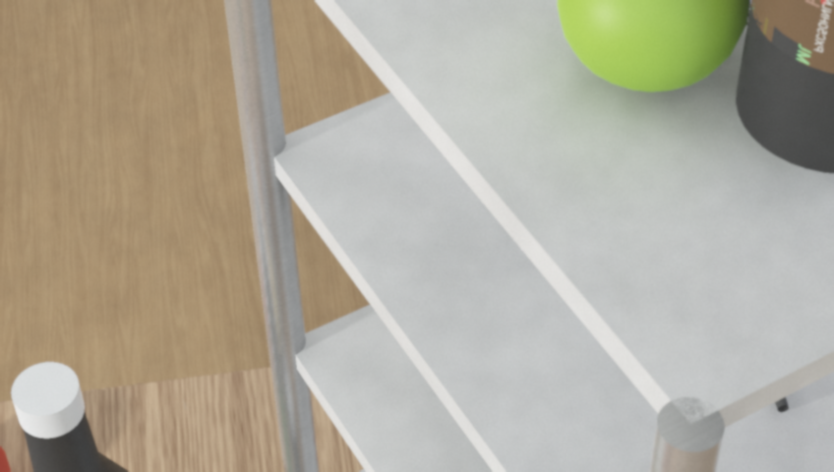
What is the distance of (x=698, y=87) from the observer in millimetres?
555

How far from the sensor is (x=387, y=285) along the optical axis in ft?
2.220

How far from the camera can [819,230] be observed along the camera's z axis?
0.513 meters

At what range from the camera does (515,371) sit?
648 millimetres

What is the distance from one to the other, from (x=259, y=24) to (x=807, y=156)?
0.237 metres

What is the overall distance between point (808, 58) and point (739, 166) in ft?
0.149

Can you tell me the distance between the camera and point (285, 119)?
2.391m

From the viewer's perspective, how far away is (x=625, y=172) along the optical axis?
1.740 feet

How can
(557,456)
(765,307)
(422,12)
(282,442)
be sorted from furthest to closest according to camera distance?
1. (282,442)
2. (557,456)
3. (422,12)
4. (765,307)

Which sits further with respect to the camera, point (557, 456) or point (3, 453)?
point (3, 453)

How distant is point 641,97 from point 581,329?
135mm

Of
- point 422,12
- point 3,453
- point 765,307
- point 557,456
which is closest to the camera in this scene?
point 765,307

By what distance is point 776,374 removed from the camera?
478 mm

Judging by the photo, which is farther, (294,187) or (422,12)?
(294,187)

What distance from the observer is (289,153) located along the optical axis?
2.380 feet

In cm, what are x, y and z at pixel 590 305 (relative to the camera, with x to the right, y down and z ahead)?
(4.9, 2.0, 49.5)

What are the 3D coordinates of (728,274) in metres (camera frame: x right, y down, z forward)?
(0.090, 0.011, 0.502)

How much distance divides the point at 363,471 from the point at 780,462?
1.182 ft

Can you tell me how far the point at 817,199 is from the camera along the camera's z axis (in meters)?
0.522

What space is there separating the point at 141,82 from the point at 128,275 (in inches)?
14.16

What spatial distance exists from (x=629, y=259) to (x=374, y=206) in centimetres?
21.4

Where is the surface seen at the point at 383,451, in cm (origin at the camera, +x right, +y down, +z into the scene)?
(-1.5, 9.7, 78.6)
